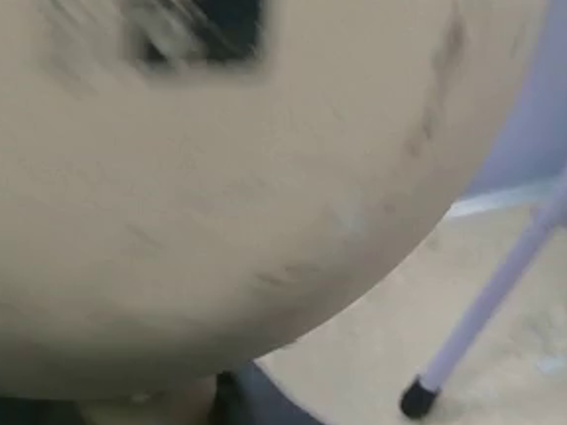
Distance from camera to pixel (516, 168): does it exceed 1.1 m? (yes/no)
no
